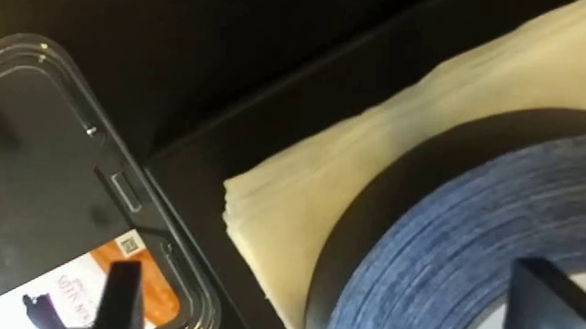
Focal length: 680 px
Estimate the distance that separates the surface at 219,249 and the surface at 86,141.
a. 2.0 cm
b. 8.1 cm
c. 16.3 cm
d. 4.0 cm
b
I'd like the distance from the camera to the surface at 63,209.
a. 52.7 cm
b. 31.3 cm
b
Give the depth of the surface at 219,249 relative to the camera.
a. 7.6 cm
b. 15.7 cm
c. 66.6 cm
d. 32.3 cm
d
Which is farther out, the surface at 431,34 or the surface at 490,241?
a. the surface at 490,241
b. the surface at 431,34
b
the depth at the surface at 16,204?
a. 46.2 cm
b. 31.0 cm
b
